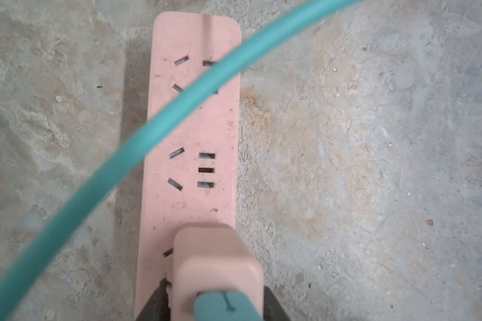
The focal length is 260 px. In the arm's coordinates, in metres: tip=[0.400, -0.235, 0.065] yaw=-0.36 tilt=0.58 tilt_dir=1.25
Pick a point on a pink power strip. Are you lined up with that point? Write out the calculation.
Pink power strip: at (190, 164)
Spot straight below the gripper: (214, 294)
Gap right in the picture ≈ -0.011 m
Gap up in the picture ≈ 0.046 m
Picture right, in the arm's axes = (cos(yaw), sin(yaw)) = (cos(-0.36), sin(-0.36)) = (0.936, -0.352)
Picture up, in the arm's axes = (-sin(yaw), cos(yaw)) = (0.352, 0.936)
Move = gap right × picture right + gap up × picture up = -0.011 × (0.936, -0.352) + 0.046 × (0.352, 0.936) = (0.006, 0.047) m
Goal = tip + move = (0.400, -0.235) + (0.006, 0.047) = (0.406, -0.188) m
Length of the move = √(0.006² + 0.047²) = 0.047 m
Lined up (within 0.02 m)? 0.047 ≥ 0.02, so no
